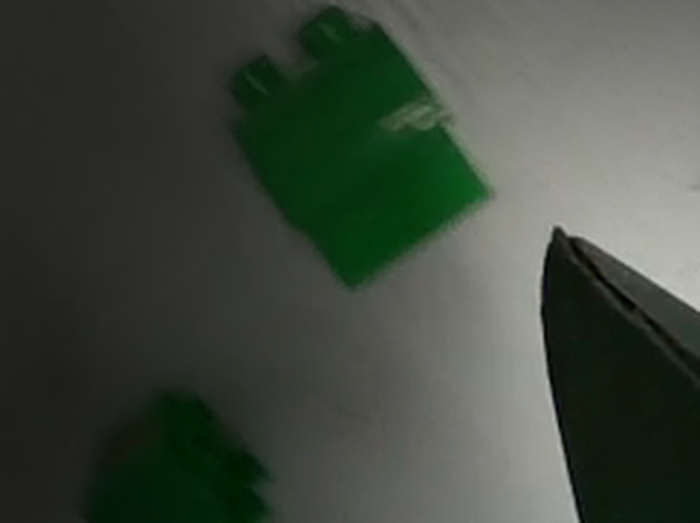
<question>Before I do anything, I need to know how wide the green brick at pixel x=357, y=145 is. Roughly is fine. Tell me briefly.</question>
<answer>3 centimetres, roughly.</answer>
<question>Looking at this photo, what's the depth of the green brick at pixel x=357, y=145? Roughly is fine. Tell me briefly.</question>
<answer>Depth: 19 centimetres.</answer>
